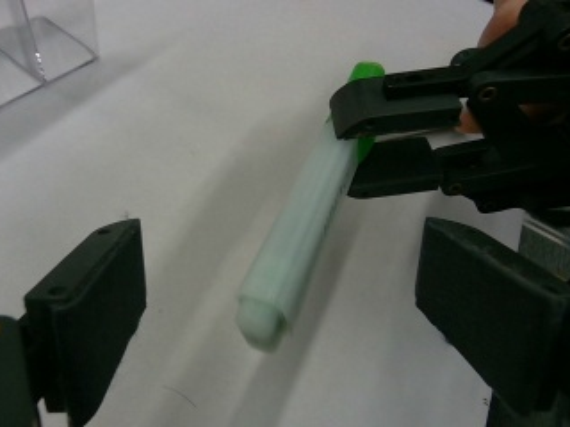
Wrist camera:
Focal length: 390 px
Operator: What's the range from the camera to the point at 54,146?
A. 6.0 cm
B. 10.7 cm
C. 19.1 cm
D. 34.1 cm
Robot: C. 19.1 cm
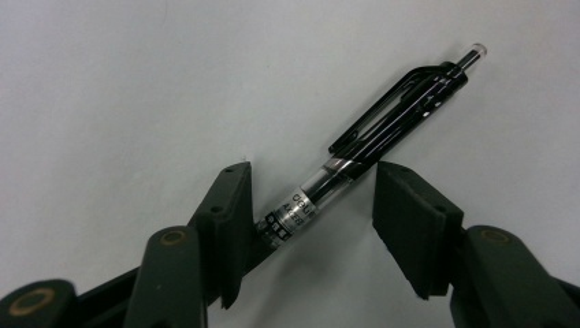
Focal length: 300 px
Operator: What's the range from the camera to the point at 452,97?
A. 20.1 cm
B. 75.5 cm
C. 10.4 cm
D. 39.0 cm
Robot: C. 10.4 cm
